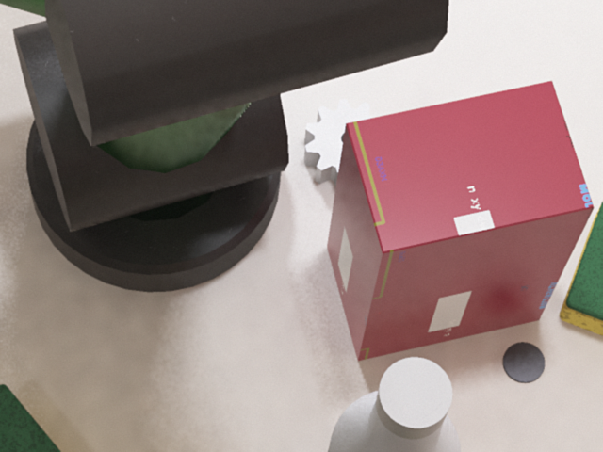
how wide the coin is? 2.3 centimetres
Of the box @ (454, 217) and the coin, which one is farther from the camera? The coin
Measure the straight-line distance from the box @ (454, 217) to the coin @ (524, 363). 17.0 centimetres
